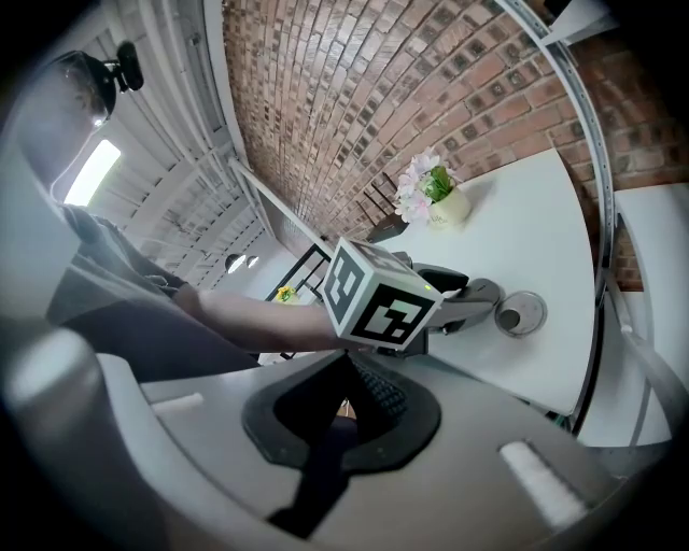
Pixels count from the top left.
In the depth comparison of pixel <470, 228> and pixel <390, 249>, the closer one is pixel <470, 228>.
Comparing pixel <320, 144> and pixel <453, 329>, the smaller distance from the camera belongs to pixel <453, 329>.
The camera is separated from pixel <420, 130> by 0.443 m.
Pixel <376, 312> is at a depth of 0.111 m.
